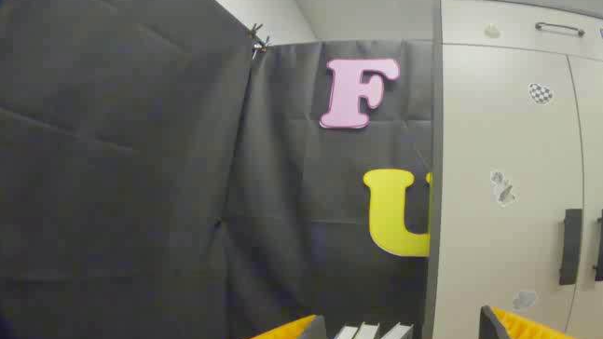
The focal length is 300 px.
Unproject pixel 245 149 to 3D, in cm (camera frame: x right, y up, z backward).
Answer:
(-22.0, 8.5, -114.0)

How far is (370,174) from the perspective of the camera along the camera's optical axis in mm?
958

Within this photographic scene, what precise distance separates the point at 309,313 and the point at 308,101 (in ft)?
2.888

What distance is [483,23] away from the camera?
0.456 meters

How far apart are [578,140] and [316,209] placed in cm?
81.8

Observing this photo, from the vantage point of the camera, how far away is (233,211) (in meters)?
1.110

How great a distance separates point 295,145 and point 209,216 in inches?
16.73

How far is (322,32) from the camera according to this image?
2487mm

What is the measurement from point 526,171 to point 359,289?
0.726m

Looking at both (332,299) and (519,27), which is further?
(332,299)

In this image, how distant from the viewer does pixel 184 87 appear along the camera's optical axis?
0.921m

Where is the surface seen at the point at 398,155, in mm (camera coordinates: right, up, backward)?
(321, 55, -953)

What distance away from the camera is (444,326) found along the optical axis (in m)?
0.408

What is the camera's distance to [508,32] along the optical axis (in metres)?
0.432

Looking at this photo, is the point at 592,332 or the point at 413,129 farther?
the point at 413,129

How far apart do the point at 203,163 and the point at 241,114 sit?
29.9 cm

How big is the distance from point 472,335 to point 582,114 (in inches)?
20.39

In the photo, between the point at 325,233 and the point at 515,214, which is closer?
the point at 515,214

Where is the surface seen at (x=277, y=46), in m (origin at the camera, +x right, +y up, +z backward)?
(-0.142, 0.603, -1.216)

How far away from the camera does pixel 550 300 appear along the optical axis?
1.092 feet

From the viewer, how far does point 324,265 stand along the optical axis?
0.970m
